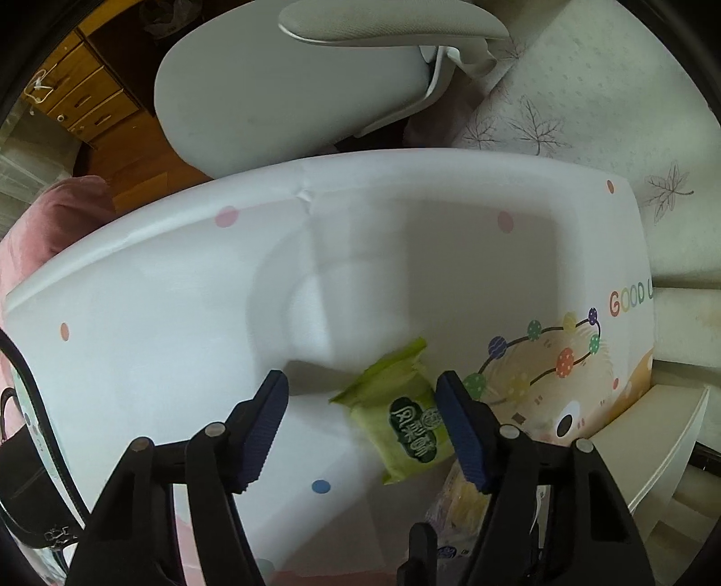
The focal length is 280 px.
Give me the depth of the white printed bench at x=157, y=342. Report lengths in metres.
It's roughly 0.116 m from the lens.
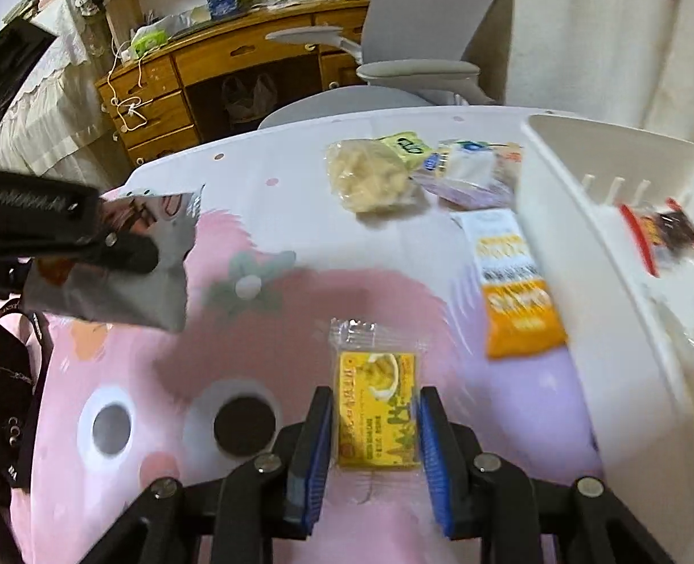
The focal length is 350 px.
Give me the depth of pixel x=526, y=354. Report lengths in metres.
It's roughly 0.187 m from the lens.
